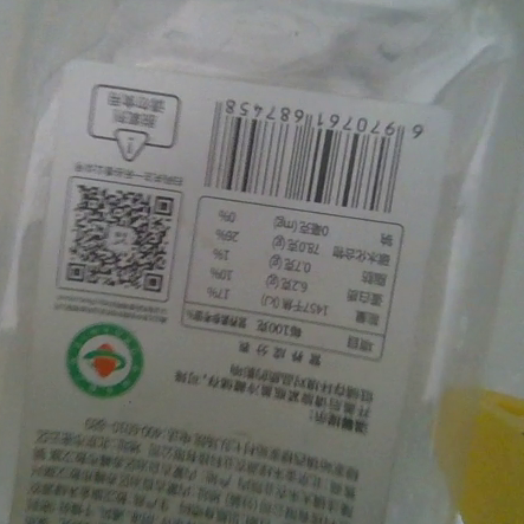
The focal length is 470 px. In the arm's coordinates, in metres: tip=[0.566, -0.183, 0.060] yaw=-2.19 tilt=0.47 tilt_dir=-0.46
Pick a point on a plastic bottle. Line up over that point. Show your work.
Plastic bottle: at (288, 27)
Going straight down, the gripper lands at: (210, 369)
Error right in the picture ~ 0.022 m
Error up in the picture ~ 0.090 m
Picture right, in the arm's axes = (cos(yaw), sin(yaw)) = (cos(-2.19), sin(-2.19)) = (-0.580, -0.814)
Picture up, in the arm's axes = (-sin(yaw), cos(yaw)) = (0.814, -0.580)
Move = error right * picture right + error up * picture up = 0.022 * (-0.580, -0.814) + 0.090 * (0.814, -0.580) = (0.060, -0.070) m
Target = tip + move = (0.566, -0.183) + (0.060, -0.070) = (0.626, -0.253) m
Distance to move = sqrt(0.060**2 + (-0.070)**2) = 0.092 m
Lined up before moving (within 0.02 m)? 0.092 >= 0.02, so no
